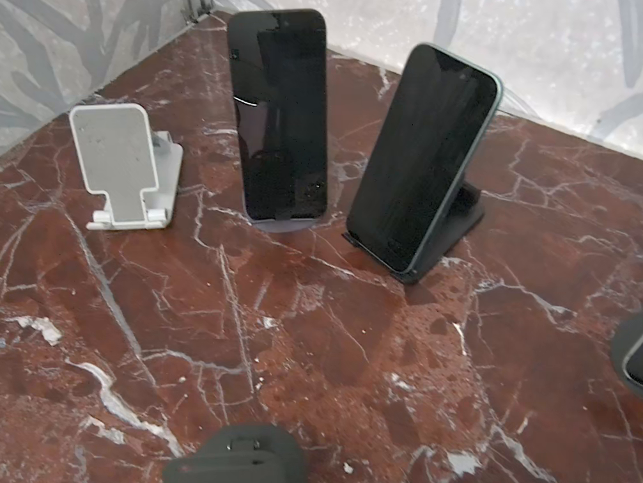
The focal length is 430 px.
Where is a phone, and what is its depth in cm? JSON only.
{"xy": [446, 98], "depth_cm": 29.1}
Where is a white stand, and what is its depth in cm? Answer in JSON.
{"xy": [131, 157], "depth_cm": 37.4}
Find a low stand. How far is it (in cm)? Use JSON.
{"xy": [468, 210], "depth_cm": 40.4}
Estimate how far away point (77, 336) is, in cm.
35.4
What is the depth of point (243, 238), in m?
0.404
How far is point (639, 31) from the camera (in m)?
0.414
